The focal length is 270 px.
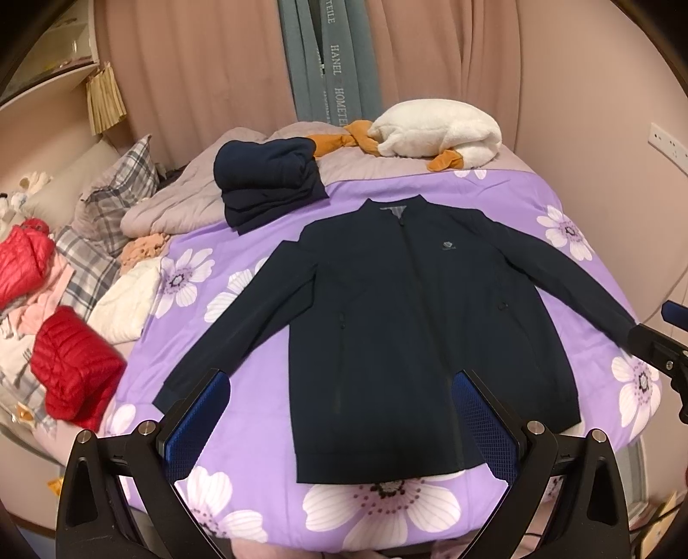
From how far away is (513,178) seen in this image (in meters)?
0.692

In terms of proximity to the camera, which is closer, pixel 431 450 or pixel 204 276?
pixel 431 450

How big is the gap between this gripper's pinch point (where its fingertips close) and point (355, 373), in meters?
0.292

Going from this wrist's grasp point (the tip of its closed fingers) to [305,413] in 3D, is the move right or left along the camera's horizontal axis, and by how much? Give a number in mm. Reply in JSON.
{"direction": "left", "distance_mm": 56}

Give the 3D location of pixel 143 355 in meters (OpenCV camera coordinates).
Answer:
(-0.463, 0.139, 0.479)

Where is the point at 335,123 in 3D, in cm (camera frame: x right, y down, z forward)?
(-4.5, -94.8, 124.5)

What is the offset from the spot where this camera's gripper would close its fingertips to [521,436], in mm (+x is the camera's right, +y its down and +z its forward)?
(54, 8, -72)

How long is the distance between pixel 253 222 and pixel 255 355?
0.429 m

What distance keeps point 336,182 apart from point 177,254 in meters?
0.537

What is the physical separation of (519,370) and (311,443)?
1.143ft

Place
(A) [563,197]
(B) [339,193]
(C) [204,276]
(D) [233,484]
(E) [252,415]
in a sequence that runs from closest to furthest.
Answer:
(D) [233,484], (E) [252,415], (C) [204,276], (B) [339,193], (A) [563,197]

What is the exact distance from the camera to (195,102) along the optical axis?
986 millimetres

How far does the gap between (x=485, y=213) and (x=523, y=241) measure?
16.0 centimetres

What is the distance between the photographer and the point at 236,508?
10.88 inches

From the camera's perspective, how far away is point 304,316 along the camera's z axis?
497mm

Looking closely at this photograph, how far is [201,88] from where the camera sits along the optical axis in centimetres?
93.6

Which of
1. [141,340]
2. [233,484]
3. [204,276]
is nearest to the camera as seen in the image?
[233,484]

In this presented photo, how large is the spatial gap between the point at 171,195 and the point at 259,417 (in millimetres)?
942

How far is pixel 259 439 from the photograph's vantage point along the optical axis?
354 millimetres

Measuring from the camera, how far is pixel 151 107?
0.909 m

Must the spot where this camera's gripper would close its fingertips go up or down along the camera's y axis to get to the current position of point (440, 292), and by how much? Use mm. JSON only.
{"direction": "up", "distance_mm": 41}

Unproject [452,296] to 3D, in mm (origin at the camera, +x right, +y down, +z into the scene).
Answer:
(209, 1, 481)

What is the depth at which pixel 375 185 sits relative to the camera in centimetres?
73.6

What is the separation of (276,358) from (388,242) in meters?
0.357

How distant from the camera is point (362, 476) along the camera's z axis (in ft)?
0.986

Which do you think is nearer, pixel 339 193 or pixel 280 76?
pixel 339 193

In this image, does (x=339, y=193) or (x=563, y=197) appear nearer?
(x=339, y=193)
